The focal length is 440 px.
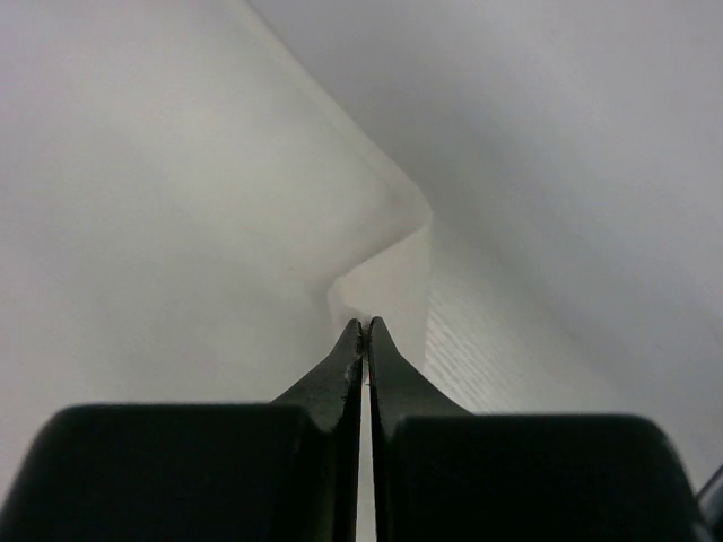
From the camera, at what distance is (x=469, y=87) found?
204 millimetres

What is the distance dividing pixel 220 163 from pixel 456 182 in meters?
0.104

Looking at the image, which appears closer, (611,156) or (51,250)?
(51,250)

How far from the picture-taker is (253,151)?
191 mm

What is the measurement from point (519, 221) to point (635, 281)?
0.061m

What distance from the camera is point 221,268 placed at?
184 millimetres

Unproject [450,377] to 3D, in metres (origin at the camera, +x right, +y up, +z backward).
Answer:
(0.035, -0.044, -0.188)

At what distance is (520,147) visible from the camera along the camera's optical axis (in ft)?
0.667

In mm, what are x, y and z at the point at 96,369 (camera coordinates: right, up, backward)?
(-108, -39, -175)

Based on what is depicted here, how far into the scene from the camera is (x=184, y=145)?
18.9 cm

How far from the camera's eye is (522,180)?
201 millimetres

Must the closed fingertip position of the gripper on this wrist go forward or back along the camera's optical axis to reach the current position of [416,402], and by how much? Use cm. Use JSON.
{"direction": "back", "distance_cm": 6.7}

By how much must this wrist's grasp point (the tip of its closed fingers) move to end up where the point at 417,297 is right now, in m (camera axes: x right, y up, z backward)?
(0.023, 0.008, -0.040)

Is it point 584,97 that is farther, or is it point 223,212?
point 584,97

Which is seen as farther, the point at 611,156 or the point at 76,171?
the point at 611,156

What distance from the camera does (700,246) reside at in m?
0.206

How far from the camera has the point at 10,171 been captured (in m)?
0.181

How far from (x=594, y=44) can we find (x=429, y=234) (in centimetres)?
12.8

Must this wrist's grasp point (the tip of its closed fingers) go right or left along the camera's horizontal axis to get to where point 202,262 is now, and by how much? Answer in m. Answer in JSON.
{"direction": "left", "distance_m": 0.067}

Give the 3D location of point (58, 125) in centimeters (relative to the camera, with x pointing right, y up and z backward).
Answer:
(-13.1, 6.2, -18.5)

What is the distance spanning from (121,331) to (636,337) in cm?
22.1

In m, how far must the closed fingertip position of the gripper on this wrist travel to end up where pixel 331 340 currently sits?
0.039

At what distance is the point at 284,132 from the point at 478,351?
0.418 ft

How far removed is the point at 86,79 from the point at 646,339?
27.2cm

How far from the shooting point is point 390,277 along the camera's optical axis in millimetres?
189
